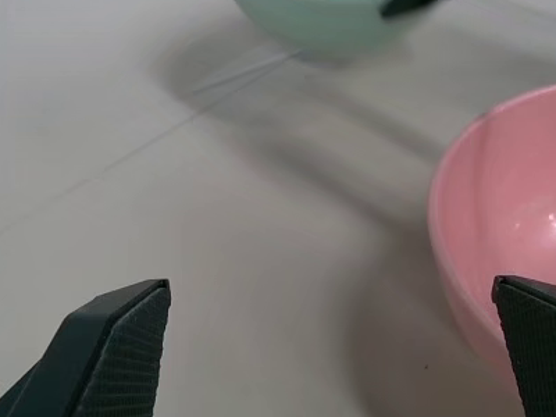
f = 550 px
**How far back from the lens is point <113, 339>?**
71 millimetres

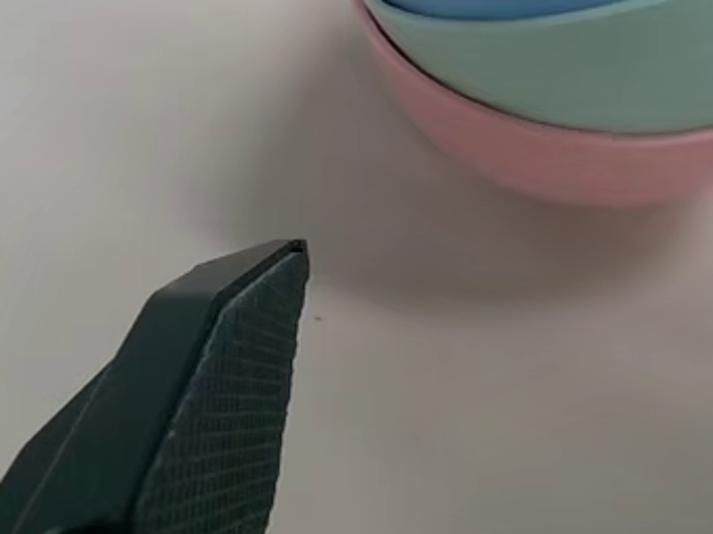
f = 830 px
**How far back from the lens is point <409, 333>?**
192 millimetres

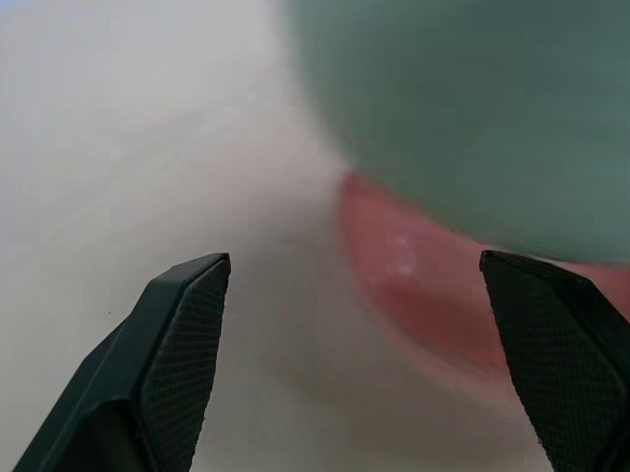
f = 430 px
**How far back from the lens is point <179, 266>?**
90 millimetres

